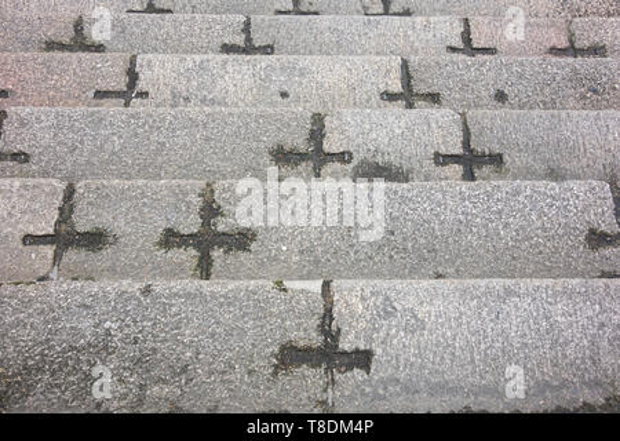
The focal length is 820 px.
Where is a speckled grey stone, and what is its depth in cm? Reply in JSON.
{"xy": [266, 80], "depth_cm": 295.9}
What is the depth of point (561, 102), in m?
2.99
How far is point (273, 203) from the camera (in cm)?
236.9
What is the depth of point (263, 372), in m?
2.03
